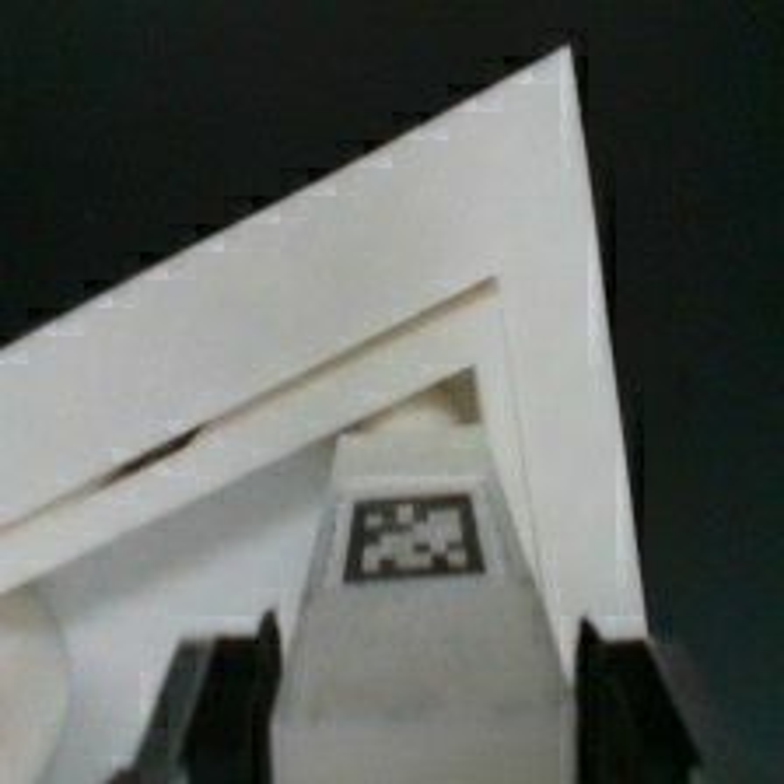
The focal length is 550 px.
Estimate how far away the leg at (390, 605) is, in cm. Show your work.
True size: about 2.9 cm
Edge pixels: (302, 605), (540, 605)
Size in pixels = 540 - 302 = 238 px
Depth = focal length * true size / size in pixels = 550 * 2.9 / 238 = 6.7 cm
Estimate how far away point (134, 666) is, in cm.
15.3
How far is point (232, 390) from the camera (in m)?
0.12
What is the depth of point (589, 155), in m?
0.14
